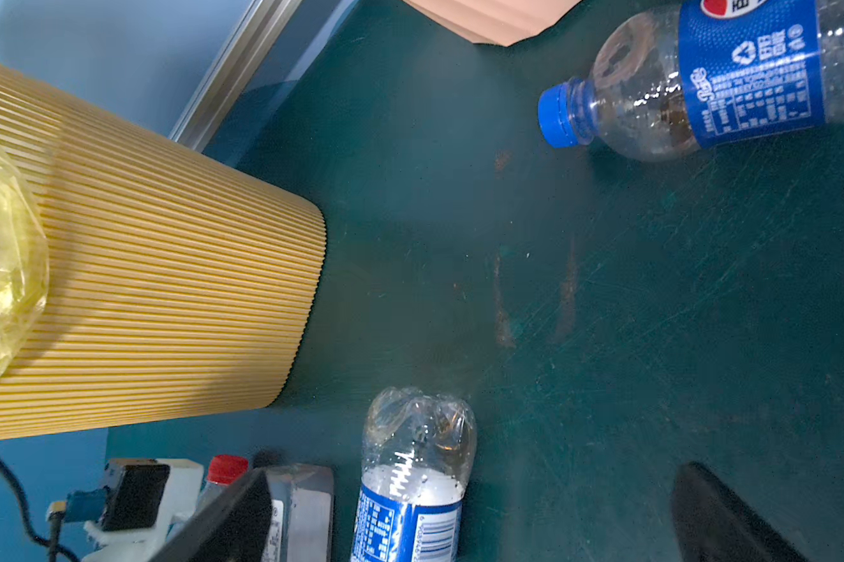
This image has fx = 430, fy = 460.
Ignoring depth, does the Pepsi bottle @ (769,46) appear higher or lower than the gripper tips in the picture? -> higher
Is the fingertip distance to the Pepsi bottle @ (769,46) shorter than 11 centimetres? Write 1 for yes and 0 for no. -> 0
